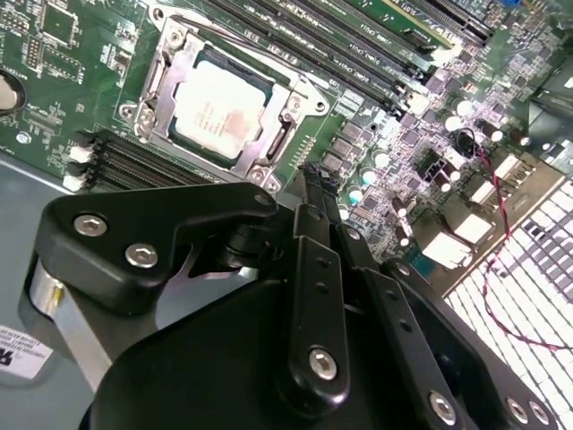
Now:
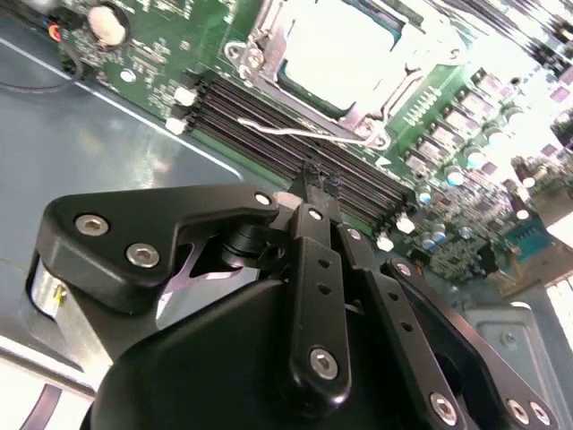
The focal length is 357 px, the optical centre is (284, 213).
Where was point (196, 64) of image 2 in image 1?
[92, 125]
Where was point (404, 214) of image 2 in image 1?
hidden
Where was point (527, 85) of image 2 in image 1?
[384, 130]
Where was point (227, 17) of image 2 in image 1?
[119, 82]
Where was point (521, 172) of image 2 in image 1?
[396, 204]
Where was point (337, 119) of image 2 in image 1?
[229, 168]
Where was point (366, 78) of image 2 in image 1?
[248, 130]
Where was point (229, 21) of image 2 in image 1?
[121, 86]
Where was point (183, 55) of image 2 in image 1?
[79, 117]
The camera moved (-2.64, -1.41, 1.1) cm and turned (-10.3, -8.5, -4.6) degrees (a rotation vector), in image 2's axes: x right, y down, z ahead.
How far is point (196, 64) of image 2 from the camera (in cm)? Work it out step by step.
In image 1: (92, 125)
Lens distortion: small
Corrected for the turn = (92, 125) rotated by (10.3, 8.5, 4.6) degrees = (156, 48)
Parallax in x = 156 − 196 = -40 px
Pixels from centre = 156 − 284 = -128 px
Depth = (focal length × move right − pixels from centre × move ahead) / parallax = (357 × (-2.64) − (-128) × 1.1) / (-40) = (-942.48 − (-140.8)) / (-40) = -801.68 / (-40) = 20.0 cm
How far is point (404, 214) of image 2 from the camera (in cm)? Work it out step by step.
In image 1: hidden, so can't triangulate
Estimated depth ≈ 21.3 cm
